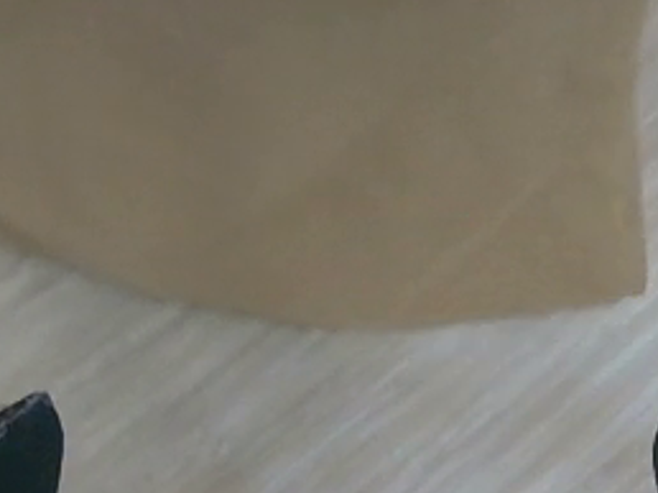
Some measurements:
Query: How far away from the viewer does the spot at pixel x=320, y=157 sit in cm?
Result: Around 39 cm
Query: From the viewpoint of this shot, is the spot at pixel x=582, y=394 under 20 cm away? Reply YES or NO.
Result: NO
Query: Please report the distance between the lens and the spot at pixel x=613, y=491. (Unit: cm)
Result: Around 37 cm
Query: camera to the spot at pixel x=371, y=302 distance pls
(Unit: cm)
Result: Around 37 cm
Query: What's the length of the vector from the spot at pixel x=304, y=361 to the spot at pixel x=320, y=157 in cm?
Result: Around 8 cm
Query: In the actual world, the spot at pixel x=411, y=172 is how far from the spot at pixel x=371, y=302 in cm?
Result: Around 5 cm
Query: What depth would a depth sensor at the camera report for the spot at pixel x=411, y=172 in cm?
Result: Around 39 cm
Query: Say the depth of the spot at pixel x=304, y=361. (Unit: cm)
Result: Around 37 cm
